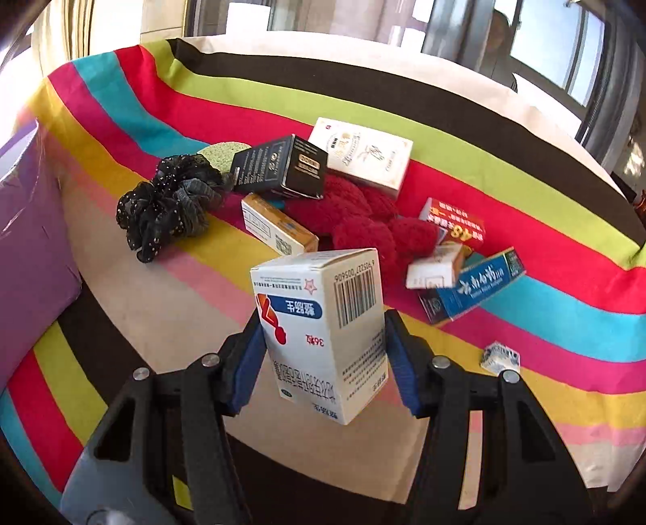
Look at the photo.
Input: Depth order question: does the surface at [521, 235] come after the surface at [168, 106] going away from the camera? Return a boolean.
Output: false
Input: I need the actual distance from the surface at [240, 295] to the surface at [381, 429], not the on-screen one. Report lengths in cm. No need to be exact.
Output: 12 cm
Input: Which is farther from the spot the photo was taken from, the surface at [323, 319] or the surface at [308, 135]?
Output: the surface at [308, 135]
Input: Tell me how far it is between the surface at [168, 106] and the surface at [308, 135]. Report lengths in cm. No need to be exact.
Output: 25 cm
Input: Tell me the distance from the viewpoint to the surface at [240, 295]. Report lengths in cm. No need to be exact.
Output: 16 cm
Input: What's the camera depth reading for the surface at [381, 429] (cm)? No need to be exact.
Output: 11 cm
Input: Give me the range from the camera to the surface at [470, 286]. Report lengths in cm. No need to be exact.
Output: 17 cm
